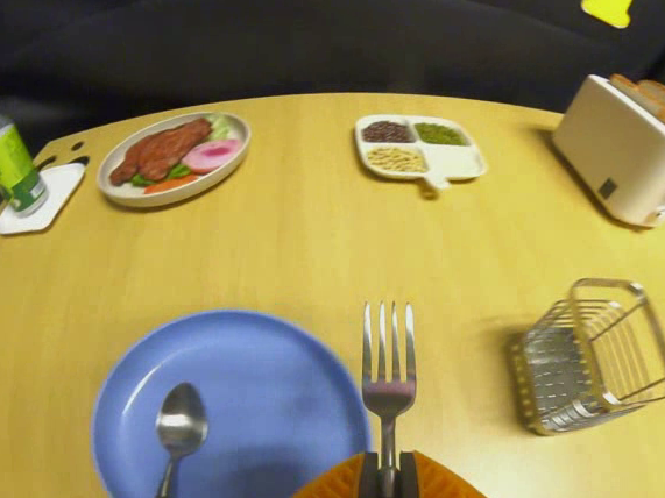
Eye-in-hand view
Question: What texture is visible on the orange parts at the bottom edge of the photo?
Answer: The orange parts have a ridged texture.

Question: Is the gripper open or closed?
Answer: The gripper is closed around the handle of a fork.

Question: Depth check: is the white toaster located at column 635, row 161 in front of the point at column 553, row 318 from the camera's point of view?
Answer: no

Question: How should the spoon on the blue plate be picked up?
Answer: Grasp it gently by its handle.

